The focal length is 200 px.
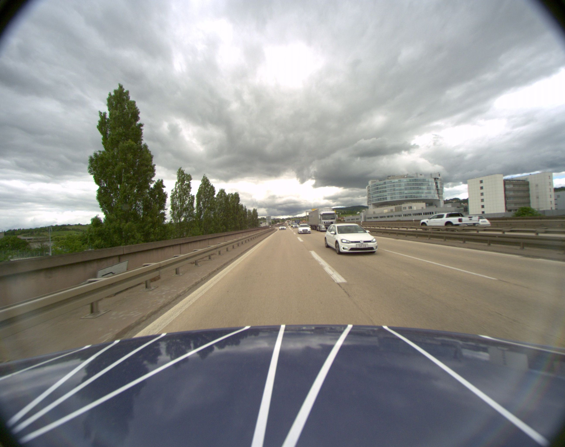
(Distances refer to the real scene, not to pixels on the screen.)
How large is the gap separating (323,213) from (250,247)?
21538mm

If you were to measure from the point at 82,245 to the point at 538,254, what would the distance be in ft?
323

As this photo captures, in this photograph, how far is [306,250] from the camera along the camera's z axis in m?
11.8

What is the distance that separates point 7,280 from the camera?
2998mm

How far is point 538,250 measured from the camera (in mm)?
8294

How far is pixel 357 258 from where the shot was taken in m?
8.57

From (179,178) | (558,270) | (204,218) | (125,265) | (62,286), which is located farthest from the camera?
(204,218)

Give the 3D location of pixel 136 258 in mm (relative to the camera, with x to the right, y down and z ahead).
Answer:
(-4284, 941, 5796)

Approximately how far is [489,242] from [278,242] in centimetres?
1331

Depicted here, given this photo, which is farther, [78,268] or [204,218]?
[204,218]

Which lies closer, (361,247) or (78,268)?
(78,268)

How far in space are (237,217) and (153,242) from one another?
4014 cm

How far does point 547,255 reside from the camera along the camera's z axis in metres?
7.36

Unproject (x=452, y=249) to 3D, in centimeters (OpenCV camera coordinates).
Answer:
(869, 122, 1022)

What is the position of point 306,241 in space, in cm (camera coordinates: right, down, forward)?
(197, 135, 1731)

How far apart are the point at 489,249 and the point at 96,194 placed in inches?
1160

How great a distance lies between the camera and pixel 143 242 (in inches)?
779

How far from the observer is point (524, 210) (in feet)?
165

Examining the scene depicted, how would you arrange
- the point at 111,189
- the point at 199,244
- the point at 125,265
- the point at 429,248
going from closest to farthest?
1. the point at 125,265
2. the point at 199,244
3. the point at 429,248
4. the point at 111,189

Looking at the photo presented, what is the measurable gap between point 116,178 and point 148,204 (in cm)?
333

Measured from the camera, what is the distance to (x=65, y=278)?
3.90 meters

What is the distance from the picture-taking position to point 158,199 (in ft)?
68.2

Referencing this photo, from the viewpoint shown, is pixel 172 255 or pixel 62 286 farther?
pixel 172 255
